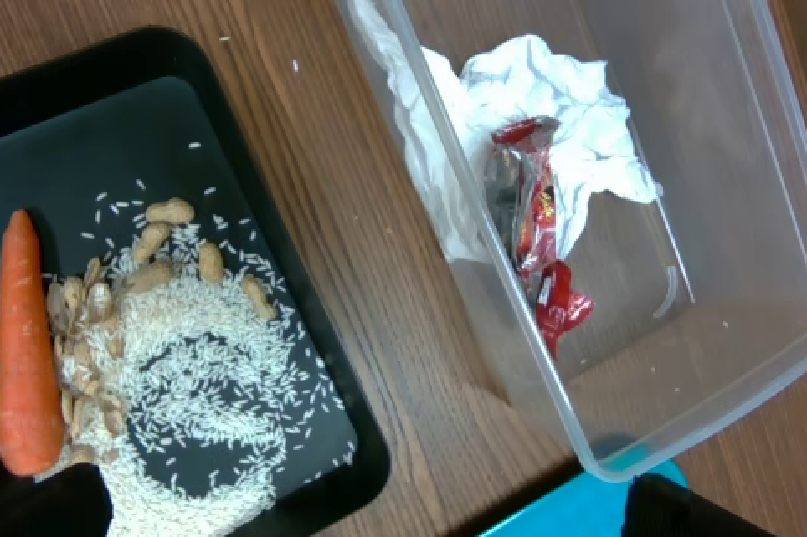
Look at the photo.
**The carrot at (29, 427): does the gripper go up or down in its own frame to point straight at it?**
down

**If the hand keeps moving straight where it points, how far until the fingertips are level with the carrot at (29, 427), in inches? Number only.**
5.6

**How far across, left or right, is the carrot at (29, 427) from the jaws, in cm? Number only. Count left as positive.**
16.9

